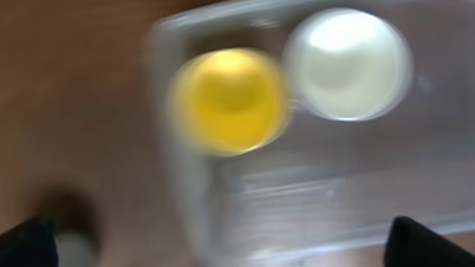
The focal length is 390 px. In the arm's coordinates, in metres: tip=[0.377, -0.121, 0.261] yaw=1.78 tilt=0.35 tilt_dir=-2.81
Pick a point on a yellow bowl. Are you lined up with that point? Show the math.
Yellow bowl: pixel (229, 102)
Spot straight below the gripper: (225, 120)
Offset right in the picture ≈ 0.003 m
Offset up in the picture ≈ 0.013 m
Picture right, in the arm's axes = (cos(yaw), sin(yaw)) = (cos(1.78), sin(1.78)) = (-0.208, 0.978)
Picture up, in the arm's axes = (-sin(yaw), cos(yaw)) = (-0.978, -0.208)
Move = offset right · picture right + offset up · picture up = 0.003 · (-0.208, 0.978) + 0.013 · (-0.978, -0.208) = (-0.013, 0.000) m
Target = tip + move = (0.377, -0.121) + (-0.013, 0.000) = (0.364, -0.121) m
Distance to move = √((-0.013)² + 0.000²) = 0.013 m
Lined up (within 0.02 m)? 0.013 < 0.02, so yes
